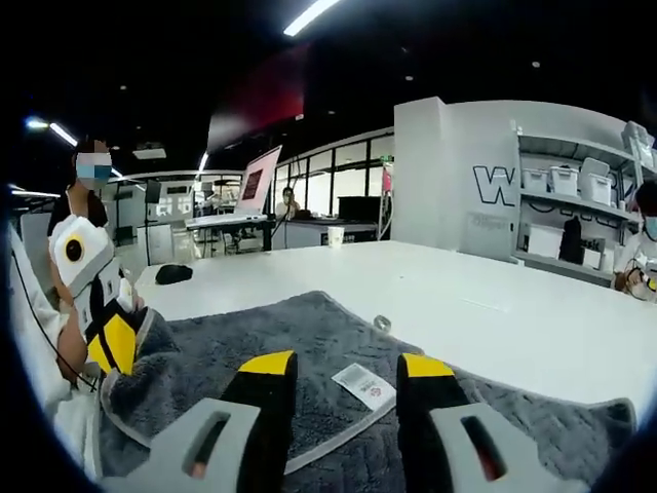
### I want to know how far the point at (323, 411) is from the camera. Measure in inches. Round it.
5 in

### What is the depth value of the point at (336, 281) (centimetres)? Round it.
47 cm

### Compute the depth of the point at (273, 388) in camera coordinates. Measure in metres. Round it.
0.07 m

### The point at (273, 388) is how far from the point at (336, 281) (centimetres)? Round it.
40 cm

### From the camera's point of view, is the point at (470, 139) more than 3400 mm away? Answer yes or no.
no

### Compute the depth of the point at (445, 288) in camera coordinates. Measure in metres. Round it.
0.44 m

